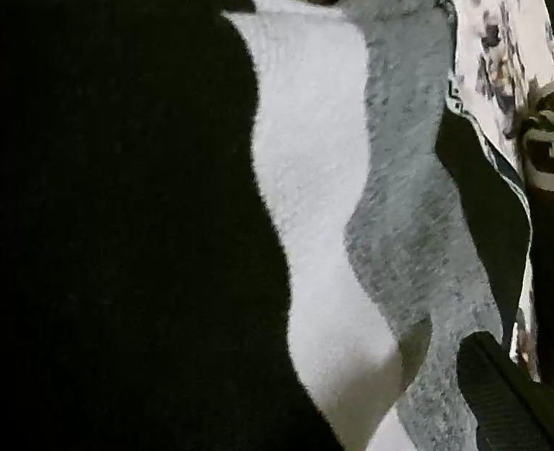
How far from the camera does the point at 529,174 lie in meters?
0.320

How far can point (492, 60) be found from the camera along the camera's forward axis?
300 millimetres

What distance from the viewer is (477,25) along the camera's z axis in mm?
283

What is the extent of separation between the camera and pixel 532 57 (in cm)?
43.6

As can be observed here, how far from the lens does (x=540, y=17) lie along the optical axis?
535mm

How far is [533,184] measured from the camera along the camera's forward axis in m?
0.320

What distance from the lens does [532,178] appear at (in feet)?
1.045

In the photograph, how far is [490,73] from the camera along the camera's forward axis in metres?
0.294

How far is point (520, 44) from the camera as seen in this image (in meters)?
0.391
